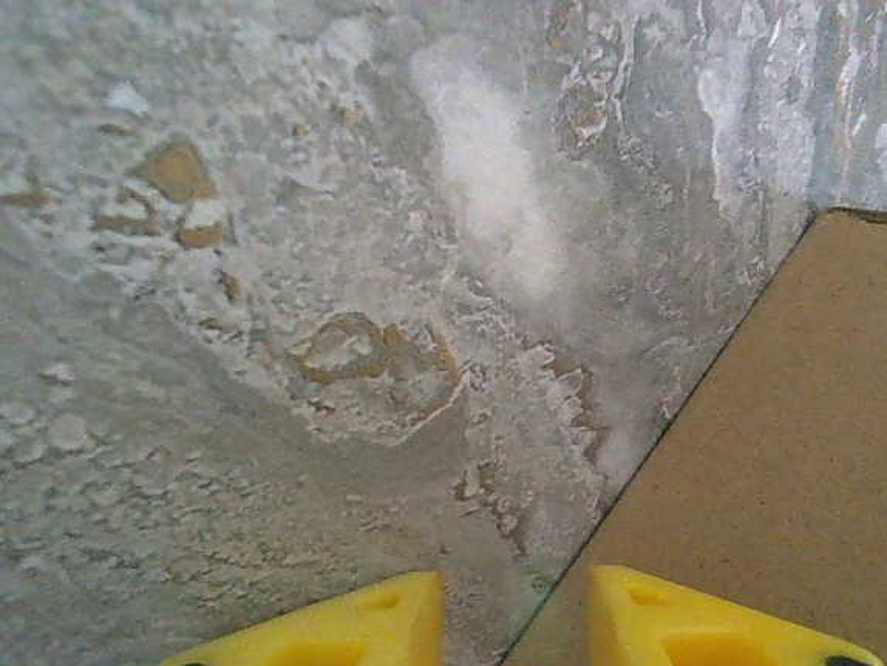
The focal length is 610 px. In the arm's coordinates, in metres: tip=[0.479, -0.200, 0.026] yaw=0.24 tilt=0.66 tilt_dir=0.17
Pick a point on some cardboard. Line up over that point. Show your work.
Cardboard: at (812, 493)
Going straight down, the gripper lands at: (484, 573)
Gap right in the picture ≈ 0.043 m
Gap up in the picture ≈ 0.014 m
Picture right, in the arm's axes = (cos(yaw), sin(yaw)) = (cos(0.24), sin(0.24)) = (0.971, 0.238)
Picture up, in the arm's axes = (-sin(yaw), cos(yaw)) = (-0.238, 0.971)
Move = gap right × picture right + gap up × picture up = 0.043 × (0.971, 0.238) + 0.014 × (-0.238, 0.971) = (0.038, 0.024) m
Goal = tip + move = (0.479, -0.200) + (0.038, 0.024) = (0.517, -0.176) m
Distance to move = √(0.038² + 0.024²) = 0.045 m
Lined up to begin with (within 0.02 m)? 0.045 ≥ 0.02, so no
